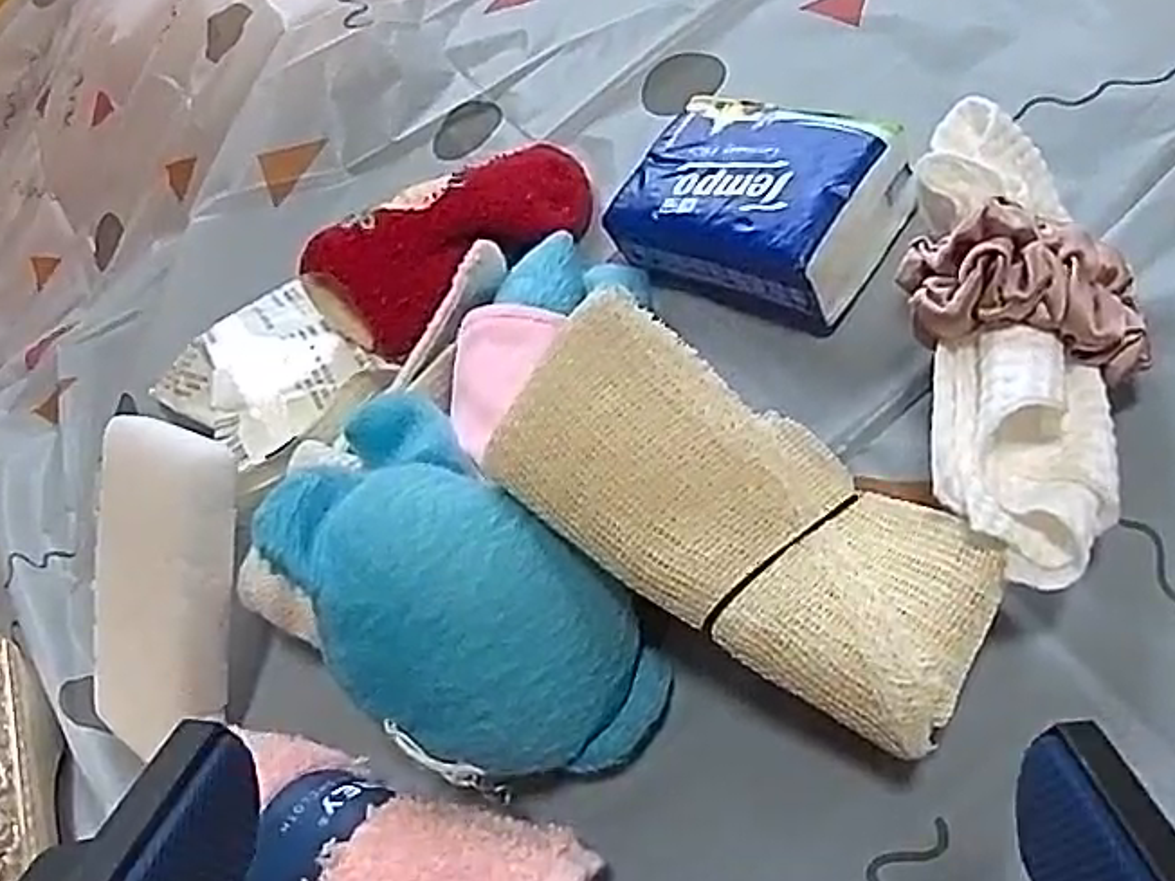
Sweeping across the picture rightward, which of the pink scrunchie @ (x=1024, y=272) or the tissue pack @ (x=765, y=208) gets touched last?
the pink scrunchie
Wiping the photo from its right edge toward its left edge, which gets reached sooner, the tissue pack @ (x=765, y=208) or the blue plush @ (x=464, y=629)?
the tissue pack
With y measured upward from the image's bottom edge, is the y of the pink scrunchie @ (x=1024, y=272) less than the y of the beige roll @ (x=725, y=516)?
no
Using column numbers that increase to the right, is the column of the pink scrunchie @ (x=1024, y=272) the bigger number compared with the blue plush @ (x=464, y=629)?
yes
